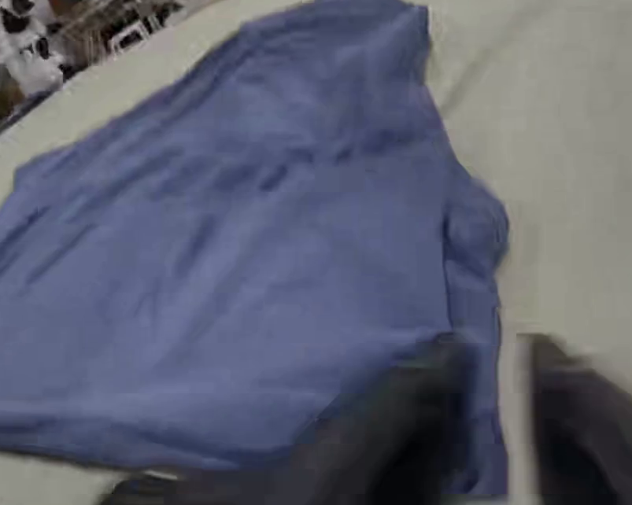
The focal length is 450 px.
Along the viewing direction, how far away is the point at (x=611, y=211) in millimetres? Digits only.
153
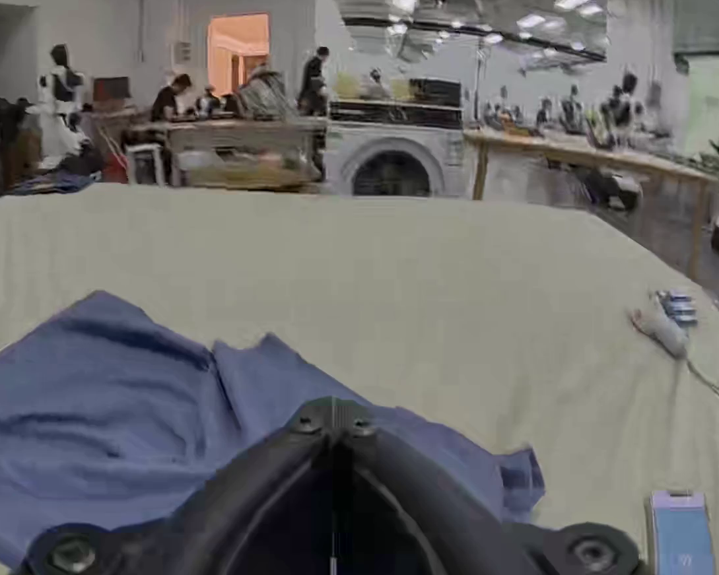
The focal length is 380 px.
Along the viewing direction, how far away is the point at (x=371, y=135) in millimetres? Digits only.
1480
